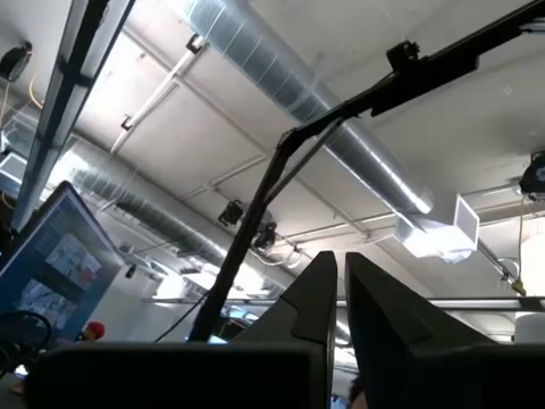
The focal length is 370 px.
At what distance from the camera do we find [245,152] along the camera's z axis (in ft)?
8.198

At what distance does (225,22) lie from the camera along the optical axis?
4.597ft

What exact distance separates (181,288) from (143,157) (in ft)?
6.275

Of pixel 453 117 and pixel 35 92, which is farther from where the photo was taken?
pixel 35 92

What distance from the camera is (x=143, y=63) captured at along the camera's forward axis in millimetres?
2167

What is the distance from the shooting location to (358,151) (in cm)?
166.8

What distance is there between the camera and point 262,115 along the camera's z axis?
216.8 cm

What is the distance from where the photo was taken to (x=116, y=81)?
7.801 feet

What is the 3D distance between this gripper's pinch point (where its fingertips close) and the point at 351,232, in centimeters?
277.1

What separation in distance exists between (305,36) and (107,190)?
2343 mm

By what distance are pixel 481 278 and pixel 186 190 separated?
7.978ft

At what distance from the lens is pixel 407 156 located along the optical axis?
1.947 m

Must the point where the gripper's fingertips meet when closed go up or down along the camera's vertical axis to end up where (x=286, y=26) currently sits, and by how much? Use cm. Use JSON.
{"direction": "up", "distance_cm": 78.5}

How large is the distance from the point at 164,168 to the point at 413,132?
1.986m

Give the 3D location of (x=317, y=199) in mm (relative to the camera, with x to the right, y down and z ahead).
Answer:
(327, -36, 2638)

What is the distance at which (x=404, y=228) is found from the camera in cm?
201.2

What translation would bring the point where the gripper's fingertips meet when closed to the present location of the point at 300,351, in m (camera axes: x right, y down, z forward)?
(-0.016, -0.006, -0.073)

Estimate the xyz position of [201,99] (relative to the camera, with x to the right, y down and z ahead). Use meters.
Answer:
(-0.417, -0.623, 2.229)

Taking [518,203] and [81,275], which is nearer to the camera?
[81,275]

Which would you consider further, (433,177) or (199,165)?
(199,165)

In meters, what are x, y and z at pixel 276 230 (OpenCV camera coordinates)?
(0.040, 0.221, 3.176)

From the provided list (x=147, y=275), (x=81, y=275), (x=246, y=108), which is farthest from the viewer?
(x=147, y=275)

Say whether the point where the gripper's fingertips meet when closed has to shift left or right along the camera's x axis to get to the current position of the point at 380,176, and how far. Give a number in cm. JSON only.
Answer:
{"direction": "right", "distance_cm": 50.7}

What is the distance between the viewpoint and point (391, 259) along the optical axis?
287.3 cm

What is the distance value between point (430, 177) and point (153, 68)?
1.702 metres

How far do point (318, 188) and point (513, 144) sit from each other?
47.95 inches

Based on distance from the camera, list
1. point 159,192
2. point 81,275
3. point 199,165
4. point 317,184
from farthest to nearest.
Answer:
1. point 159,192
2. point 199,165
3. point 317,184
4. point 81,275
